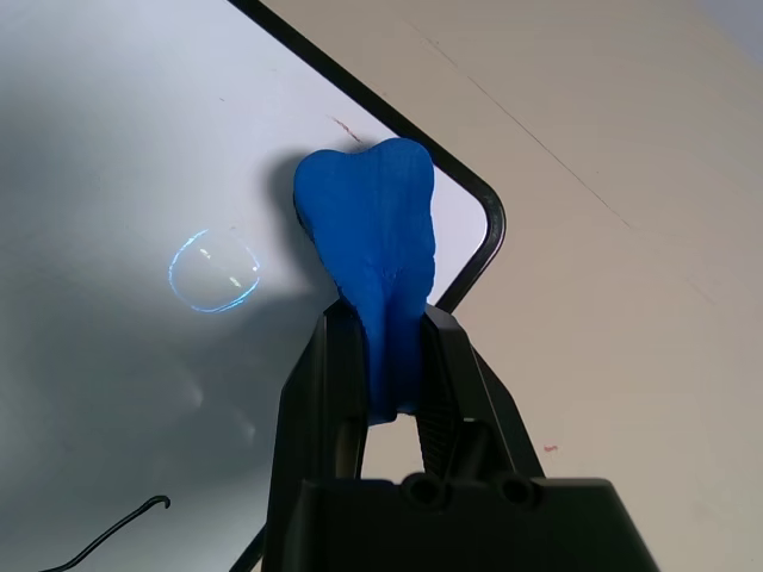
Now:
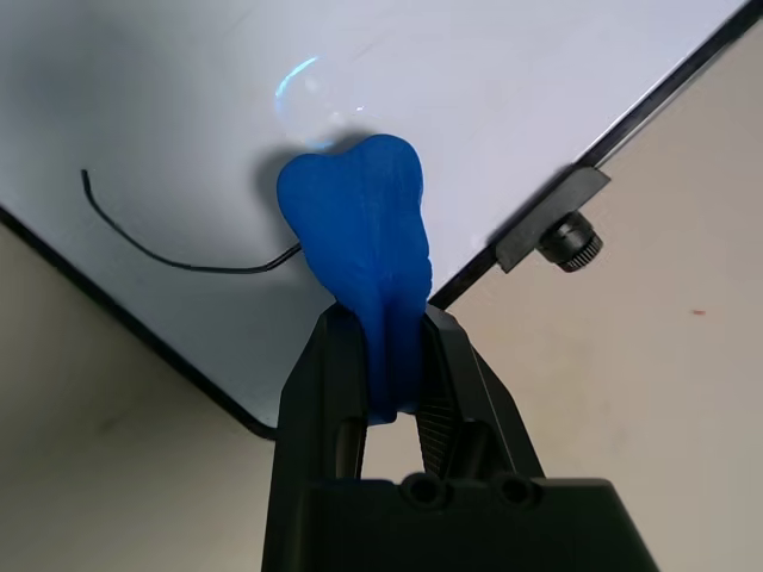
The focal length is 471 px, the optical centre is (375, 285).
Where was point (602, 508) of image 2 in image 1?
on the gripper
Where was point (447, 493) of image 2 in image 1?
on the gripper
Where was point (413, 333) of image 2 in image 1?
on the gripper
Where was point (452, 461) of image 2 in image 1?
on the gripper
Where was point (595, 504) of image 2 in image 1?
on the gripper
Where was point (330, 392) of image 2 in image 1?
on the gripper
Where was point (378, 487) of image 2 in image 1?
on the gripper
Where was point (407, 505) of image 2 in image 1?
on the gripper
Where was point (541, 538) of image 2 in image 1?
on the gripper
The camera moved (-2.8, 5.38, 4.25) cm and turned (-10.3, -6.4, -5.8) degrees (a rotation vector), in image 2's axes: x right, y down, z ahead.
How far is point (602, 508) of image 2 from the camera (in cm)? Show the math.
Same point in image 1: it moves with the camera, so can't triangulate
Depth ~ 6.5 cm
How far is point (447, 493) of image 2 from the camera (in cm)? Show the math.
Same point in image 1: it moves with the camera, so can't triangulate
Depth ~ 6.5 cm
